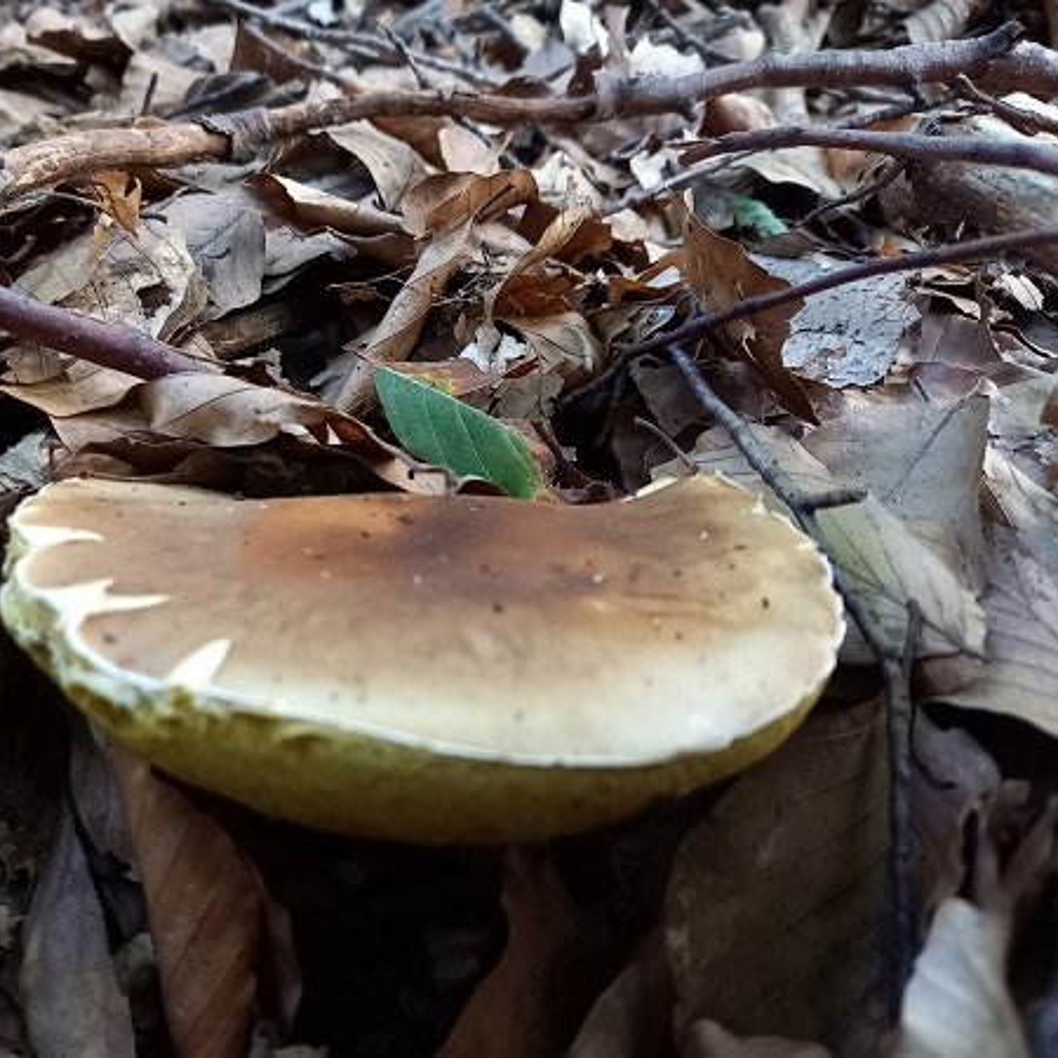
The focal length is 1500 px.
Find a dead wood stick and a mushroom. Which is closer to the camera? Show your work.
Dead wood stick: pixel (871, 633), depth: about 25.5 cm
Mushroom: pixel (431, 647), depth: about 21.9 cm
Depths: 21.9 < 25.5
Answer: mushroom
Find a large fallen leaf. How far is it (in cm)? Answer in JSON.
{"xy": [864, 551], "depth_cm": 28.0}
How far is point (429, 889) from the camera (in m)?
0.273
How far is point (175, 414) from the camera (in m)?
0.313
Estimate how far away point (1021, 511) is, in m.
0.298
